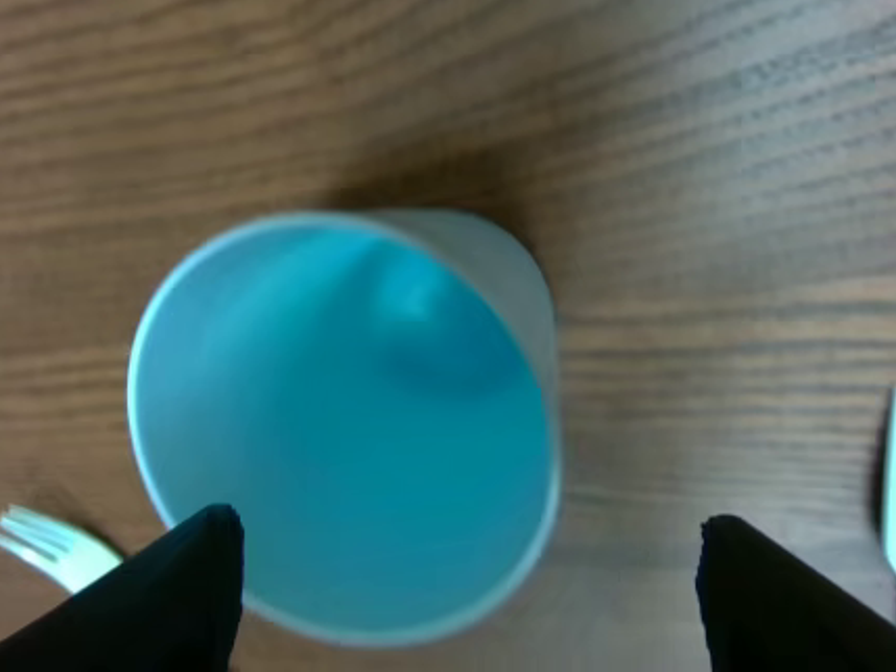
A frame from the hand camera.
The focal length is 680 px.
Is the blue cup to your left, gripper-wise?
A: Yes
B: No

A

